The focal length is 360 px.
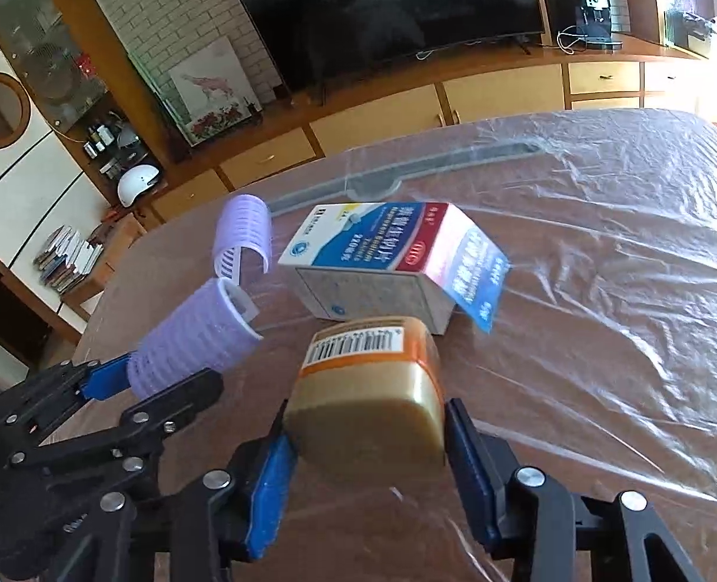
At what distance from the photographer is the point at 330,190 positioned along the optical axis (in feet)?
0.937

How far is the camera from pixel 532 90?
127.2 centimetres

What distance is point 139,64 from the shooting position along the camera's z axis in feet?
4.823

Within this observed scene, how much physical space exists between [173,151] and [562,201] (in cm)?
206.8

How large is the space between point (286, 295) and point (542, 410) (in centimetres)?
15.7

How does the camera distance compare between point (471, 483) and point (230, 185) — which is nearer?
point (471, 483)

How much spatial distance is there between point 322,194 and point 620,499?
27.4 cm

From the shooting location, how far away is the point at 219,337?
0.530 feet

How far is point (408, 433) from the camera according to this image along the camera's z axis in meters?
0.093

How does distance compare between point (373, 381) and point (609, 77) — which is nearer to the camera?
point (373, 381)

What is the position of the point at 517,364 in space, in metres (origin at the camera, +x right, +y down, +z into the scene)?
(0.067, 0.030, 0.141)

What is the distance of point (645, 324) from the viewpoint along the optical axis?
127 millimetres

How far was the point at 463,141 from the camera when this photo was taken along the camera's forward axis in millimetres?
269

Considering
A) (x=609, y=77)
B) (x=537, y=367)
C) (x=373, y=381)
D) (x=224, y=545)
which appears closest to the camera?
(x=224, y=545)

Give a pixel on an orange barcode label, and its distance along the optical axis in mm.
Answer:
(364, 343), 104 mm

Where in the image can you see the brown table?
[627, 340]

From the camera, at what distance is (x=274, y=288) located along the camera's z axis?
0.750ft

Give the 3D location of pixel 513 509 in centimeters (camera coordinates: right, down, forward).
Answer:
(3.4, 4.7, 6.3)

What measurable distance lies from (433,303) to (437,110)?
1.490m
